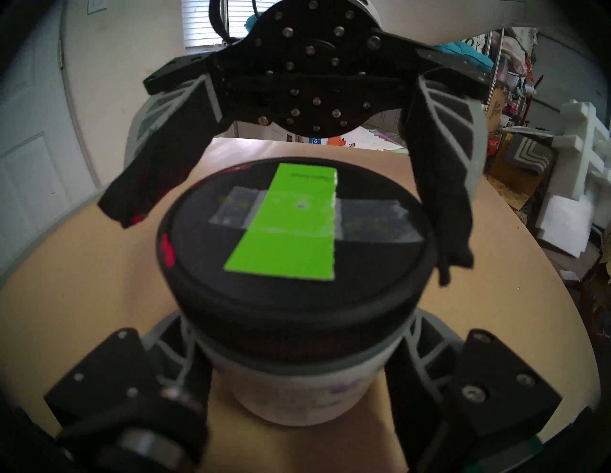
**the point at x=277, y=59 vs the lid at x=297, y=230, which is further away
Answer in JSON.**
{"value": "point at x=277, y=59"}

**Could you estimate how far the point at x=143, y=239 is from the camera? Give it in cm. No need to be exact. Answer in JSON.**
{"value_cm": 18}

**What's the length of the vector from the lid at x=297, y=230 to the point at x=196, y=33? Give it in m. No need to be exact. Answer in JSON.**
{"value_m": 1.09}

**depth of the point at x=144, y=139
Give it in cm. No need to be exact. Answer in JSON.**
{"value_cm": 8}

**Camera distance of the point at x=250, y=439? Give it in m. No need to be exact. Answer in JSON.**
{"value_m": 0.08}

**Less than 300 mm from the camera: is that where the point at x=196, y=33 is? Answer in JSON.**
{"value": false}

